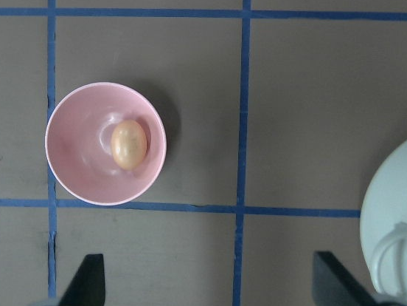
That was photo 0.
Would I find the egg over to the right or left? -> Left
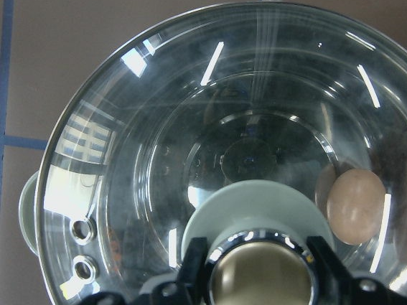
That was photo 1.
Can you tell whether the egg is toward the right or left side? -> Right
